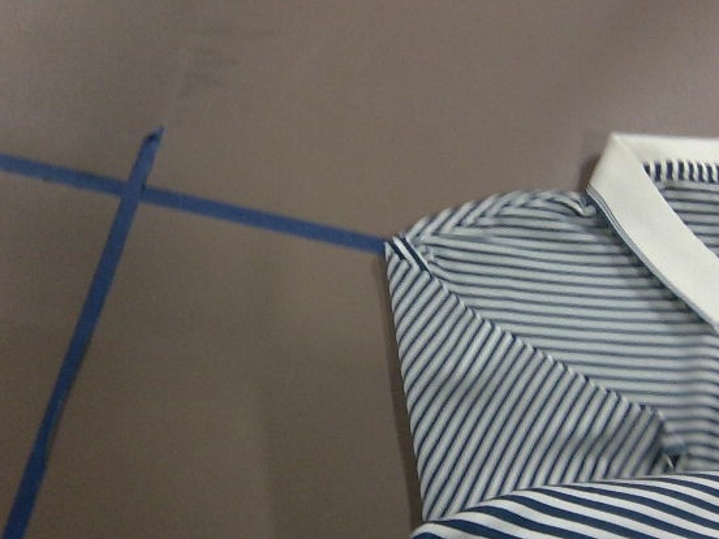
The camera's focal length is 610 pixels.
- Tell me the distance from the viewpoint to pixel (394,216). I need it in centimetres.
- 34.6cm
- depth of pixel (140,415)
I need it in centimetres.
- 30.6cm
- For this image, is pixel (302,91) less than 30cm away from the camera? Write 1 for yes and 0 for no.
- 0
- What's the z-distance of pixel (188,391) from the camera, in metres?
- 0.311m
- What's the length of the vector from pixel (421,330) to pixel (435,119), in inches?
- 5.2in
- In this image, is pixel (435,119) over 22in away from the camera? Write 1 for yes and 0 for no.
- 0
